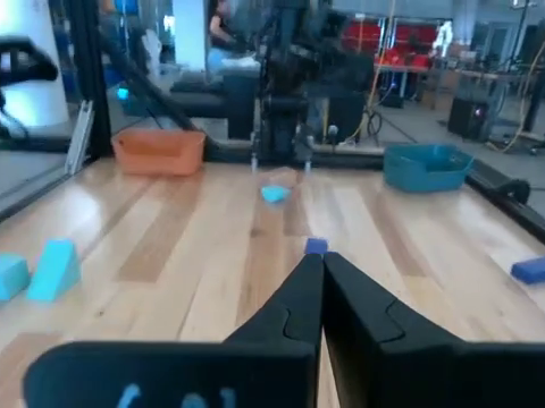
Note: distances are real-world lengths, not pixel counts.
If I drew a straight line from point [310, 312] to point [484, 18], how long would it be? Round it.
It comes to 481 centimetres.
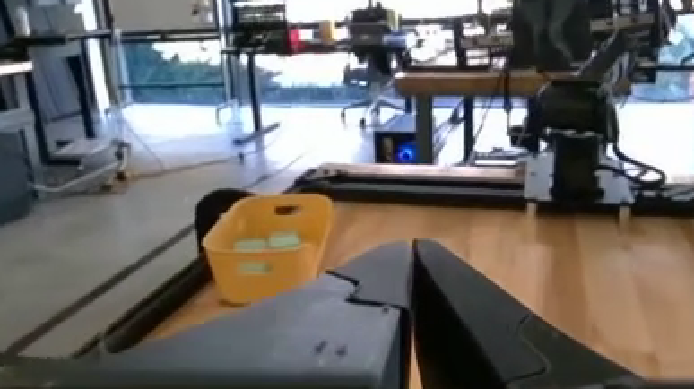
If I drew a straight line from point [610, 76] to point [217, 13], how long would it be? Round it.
It comes to 420 centimetres.
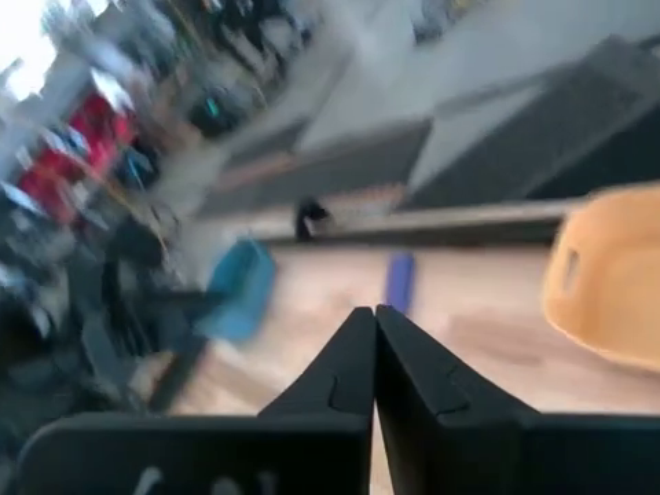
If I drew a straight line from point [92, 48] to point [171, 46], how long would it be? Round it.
It comes to 71 centimetres.
